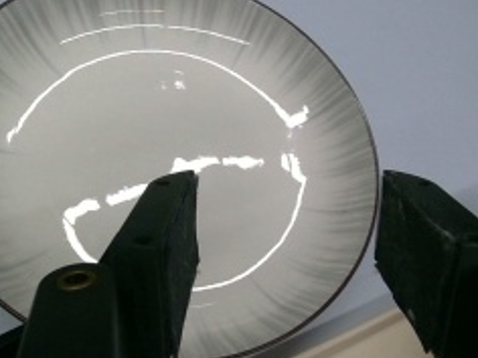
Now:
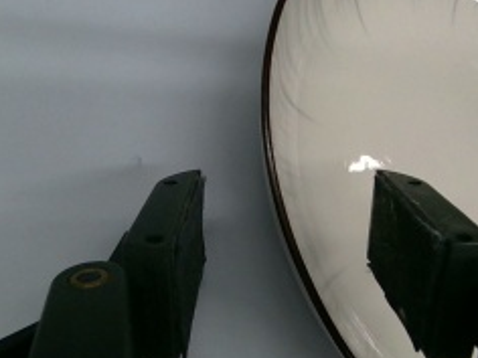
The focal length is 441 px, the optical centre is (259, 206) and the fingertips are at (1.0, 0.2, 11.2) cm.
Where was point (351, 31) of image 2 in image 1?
[38, 73]
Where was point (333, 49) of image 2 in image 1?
[22, 94]
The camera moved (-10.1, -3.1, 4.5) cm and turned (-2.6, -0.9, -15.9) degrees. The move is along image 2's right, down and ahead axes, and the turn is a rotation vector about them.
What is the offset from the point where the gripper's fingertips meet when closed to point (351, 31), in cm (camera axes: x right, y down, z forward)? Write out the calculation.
In image 1: (38, 73)
Lens distortion: small
Corrected for the turn = (38, 73) rotated by (2.6, 0.9, 15.9) degrees = (91, -3)
Parallax in x = 91 - 351 = -260 px
Pixels from centre = 91 - 259 = -168 px
Depth = (focal length × move right - pixels from centre × move ahead) / parallax = (441 × (-10.1) - (-168) × 4.5) / (-260) = (-4454.1 - (-756)) / (-260) = -3698.1 / (-260) = 14.2 cm
Right of the camera = (x - centre x) × depth / focal length = (351 - 259) × 14.2 / 441 = 3.0 cm
Down from the camera = (y - centre y) × depth / focal length = (31 - 206) × 14.2 / 441 = -5.6 cm
From the fingertips = (right, down, depth) - fingertips = (3.0, -5.6, 14.2) - (1.0, 0.2, 11.2) = (2.0, -5.8, 3.0) cm
Between the fingers? no
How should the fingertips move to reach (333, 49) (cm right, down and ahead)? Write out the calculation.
In image 1: (22, 94)
Lens distortion: small
Corrected for the turn = (22, 94) rotated by (2.6, 0.9, 15.9) degrees = (70, 13)
Parallax in x = 70 - 333 = -263 px
Pixels from centre = 70 - 259 = -189 px
Depth = (focal length × move right - pixels from centre × move ahead) / parallax = (441 × (-10.1) - (-189) × 4.5) / (-263) = (-4454.1 - (-850.5)) / (-263) = -3603.6 / (-263) = 13.7 cm
Right of the camera = (x - centre x) × depth / focal length = (333 - 259) × 13.7 / 441 = 2.3 cm
Down from the camera = (y - centre y) × depth / focal length = (49 - 206) × 13.7 / 441 = -4.9 cm
From the fingertips = (right, down, depth) - fingertips = (2.3, -4.9, 13.7) - (1.0, 0.2, 11.2) = (1.3, -5.1, 2.5) cm
Between the fingers? no
